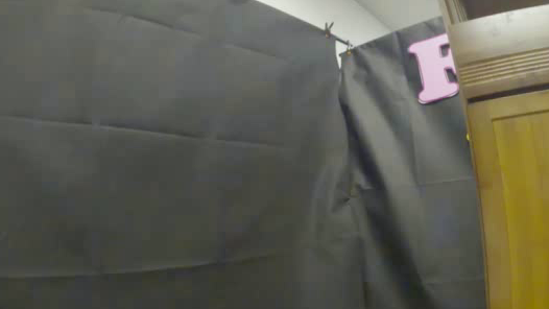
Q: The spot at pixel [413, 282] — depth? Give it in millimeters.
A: Roughly 1247 mm.
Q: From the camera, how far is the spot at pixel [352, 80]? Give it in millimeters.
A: 1664 mm from the camera.
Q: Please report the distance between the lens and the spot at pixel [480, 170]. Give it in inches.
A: Its depth is about 14.6 in.
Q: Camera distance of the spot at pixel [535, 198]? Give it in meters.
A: Looks like 0.314 m.
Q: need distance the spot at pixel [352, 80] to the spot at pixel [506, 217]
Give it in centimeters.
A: Close to 142.8 cm.
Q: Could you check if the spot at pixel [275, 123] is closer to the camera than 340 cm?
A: yes
